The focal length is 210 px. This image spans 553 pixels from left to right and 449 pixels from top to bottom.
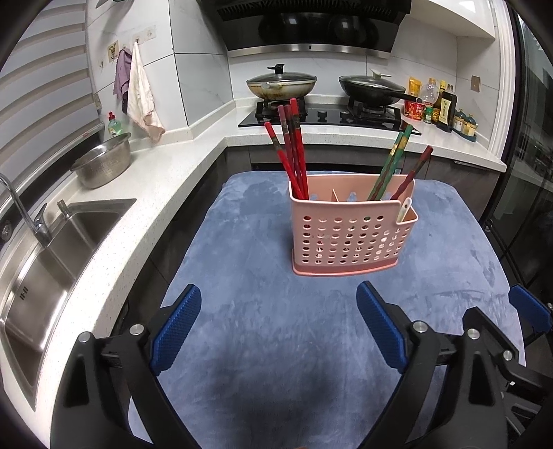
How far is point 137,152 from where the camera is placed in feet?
2.43

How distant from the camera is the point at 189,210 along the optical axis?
52.4 centimetres

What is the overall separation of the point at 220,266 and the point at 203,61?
2.933ft

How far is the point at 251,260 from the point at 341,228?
0.17m

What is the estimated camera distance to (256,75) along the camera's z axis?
1015mm

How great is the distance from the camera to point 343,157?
72.0 cm

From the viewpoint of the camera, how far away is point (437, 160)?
65.0 cm

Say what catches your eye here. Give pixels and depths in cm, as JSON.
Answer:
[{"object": "pink perforated caddy", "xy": [346, 238], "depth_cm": 27.4}, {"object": "white counter", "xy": [145, 214], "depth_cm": 39.2}]

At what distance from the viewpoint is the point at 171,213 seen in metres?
0.43

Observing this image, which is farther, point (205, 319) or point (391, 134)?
point (391, 134)

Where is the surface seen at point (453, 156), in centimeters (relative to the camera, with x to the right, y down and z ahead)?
(71.5, -27.5, 60.6)

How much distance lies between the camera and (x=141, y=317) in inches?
12.91

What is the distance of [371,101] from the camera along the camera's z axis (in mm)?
759

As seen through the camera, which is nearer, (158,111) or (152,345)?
(152,345)

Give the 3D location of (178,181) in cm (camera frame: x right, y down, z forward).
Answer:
(-24.7, -10.8, 48.6)

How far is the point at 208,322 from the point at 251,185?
0.36 m

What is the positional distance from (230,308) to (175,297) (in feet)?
0.34

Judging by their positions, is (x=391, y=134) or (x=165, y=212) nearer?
(x=165, y=212)
